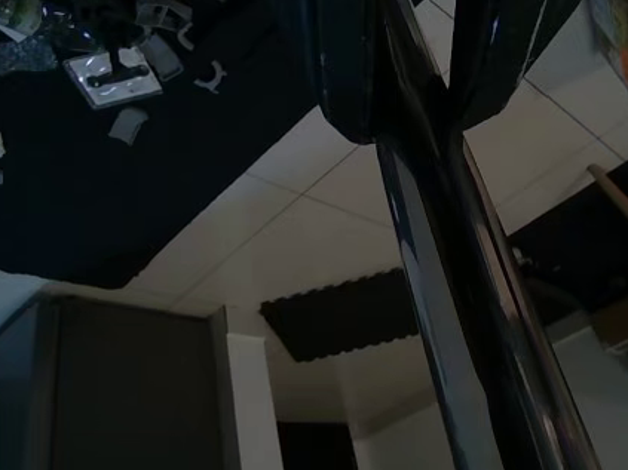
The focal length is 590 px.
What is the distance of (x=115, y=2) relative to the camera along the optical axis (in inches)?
30.00

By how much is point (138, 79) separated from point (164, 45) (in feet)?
0.226

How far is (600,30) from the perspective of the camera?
0.985 meters

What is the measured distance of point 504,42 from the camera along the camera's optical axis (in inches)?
3.00

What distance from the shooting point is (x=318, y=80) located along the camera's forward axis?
0.277 feet

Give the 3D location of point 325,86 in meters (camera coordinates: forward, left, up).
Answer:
(0.086, -0.002, 0.022)

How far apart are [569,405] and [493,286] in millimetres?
19

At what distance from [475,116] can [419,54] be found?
1.8 cm

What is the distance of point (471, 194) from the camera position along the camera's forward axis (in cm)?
9.0

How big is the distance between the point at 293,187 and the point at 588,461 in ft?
3.833

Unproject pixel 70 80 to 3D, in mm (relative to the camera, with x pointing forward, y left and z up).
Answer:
(893, 363, 231)

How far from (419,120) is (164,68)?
0.866 m

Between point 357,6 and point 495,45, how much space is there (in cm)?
2.1

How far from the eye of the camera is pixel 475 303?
86mm

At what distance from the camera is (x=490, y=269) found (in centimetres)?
8.7

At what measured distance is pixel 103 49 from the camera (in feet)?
2.765

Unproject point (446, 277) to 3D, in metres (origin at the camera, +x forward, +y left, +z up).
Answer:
(0.089, -0.020, -0.006)

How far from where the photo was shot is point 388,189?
0.329ft
